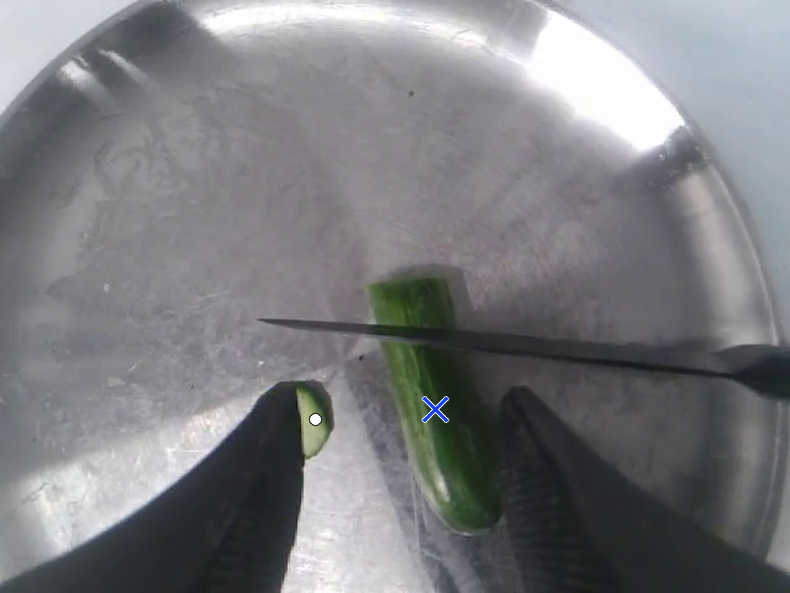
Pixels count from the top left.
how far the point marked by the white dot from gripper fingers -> Looks like 7.2 cm.
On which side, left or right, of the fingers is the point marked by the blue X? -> Right, no doubt.
